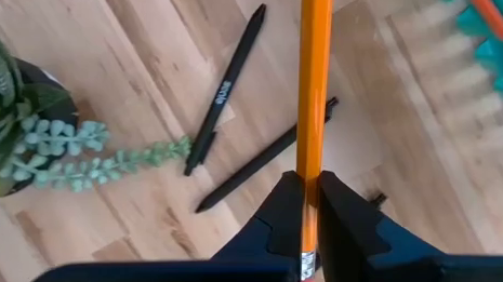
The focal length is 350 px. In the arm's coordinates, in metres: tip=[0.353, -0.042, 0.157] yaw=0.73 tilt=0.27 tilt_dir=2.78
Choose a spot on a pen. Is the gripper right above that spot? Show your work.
Pen: pixel (204, 134)
Going straight down, the gripper lands at: (320, 126)
Error right in the image ~ -0.088 m
Error up in the image ~ -0.006 m
Image right, in the arm's axes = (cos(yaw), sin(yaw)) = (cos(0.73), sin(0.73)) = (0.745, 0.667)
Image up, in the arm's axes = (-sin(yaw), cos(yaw)) = (-0.667, 0.745)
Move = error right * image right + error up * image up = -0.088 * (0.745, 0.667) + (-0.006) * (-0.667, 0.745) = (-0.062, -0.063) m
Goal = tip + move = (0.353, -0.042) + (-0.062, -0.063) = (0.291, -0.105) m
Distance to move = sqrt((-0.062)**2 + (-0.063)**2) = 0.088 m
Lined up (within 0.02 m)? 0.088 >= 0.02, so no
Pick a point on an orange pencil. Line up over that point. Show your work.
Orange pencil: pixel (313, 41)
Going straight down, the gripper lands at: (320, 126)
Error right in the image ~ 0.000 m
Error up in the image ~ 0.043 m
Image right, in the arm's axes = (cos(yaw), sin(yaw)) = (cos(0.73), sin(0.73)) = (0.745, 0.667)
Image up, in the arm's axes = (-sin(yaw), cos(yaw)) = (-0.667, 0.745)
Move = error right * image right + error up * image up = 0.000 * (0.745, 0.667) + 0.043 * (-0.667, 0.745) = (-0.029, 0.032) m
Goal = tip + move = (0.353, -0.042) + (-0.029, 0.032) = (0.324, -0.010) m
Distance to move = sqrt((-0.029)**2 + 0.032**2) = 0.043 m
Lined up before moving (within 0.02 m)? 0.043 >= 0.02, so no
